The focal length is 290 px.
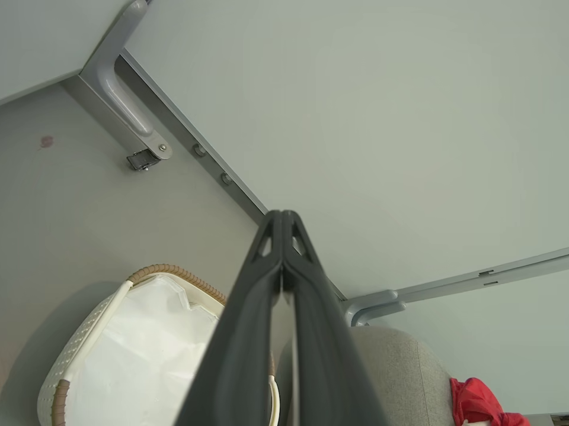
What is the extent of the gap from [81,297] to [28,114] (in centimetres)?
31.9

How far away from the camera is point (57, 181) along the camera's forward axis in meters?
0.456

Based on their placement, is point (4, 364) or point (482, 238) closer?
point (4, 364)

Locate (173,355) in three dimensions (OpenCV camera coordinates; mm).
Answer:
(-176, 227, 459)

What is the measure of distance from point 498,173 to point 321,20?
1.517 ft

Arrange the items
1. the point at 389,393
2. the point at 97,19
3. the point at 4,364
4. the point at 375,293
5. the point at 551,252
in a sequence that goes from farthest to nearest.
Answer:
the point at 375,293 > the point at 551,252 > the point at 389,393 > the point at 97,19 > the point at 4,364

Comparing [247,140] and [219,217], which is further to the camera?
[219,217]

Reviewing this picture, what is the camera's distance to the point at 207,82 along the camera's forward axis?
22.85 inches

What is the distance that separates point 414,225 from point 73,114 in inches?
30.54

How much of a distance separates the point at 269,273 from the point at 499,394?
1601 mm

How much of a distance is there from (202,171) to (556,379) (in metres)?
1.430

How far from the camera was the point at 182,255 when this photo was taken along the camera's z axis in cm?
60.4

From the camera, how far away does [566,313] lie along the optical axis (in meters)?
0.820

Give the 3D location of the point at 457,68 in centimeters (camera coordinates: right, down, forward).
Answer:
(29.5, -24.5, 48.4)

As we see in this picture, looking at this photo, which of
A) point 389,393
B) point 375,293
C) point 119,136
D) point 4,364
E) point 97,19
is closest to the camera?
point 4,364

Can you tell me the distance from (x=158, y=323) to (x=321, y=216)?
1.505 feet

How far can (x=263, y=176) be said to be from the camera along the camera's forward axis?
71.0 centimetres

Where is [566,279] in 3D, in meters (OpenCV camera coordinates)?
(0.726, 0.172, 0.744)

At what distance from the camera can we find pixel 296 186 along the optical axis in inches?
28.00

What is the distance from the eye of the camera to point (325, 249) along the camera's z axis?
83.5 centimetres

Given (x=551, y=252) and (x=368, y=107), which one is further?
(x=551, y=252)

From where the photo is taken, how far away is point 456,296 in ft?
2.823

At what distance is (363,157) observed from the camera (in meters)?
0.627
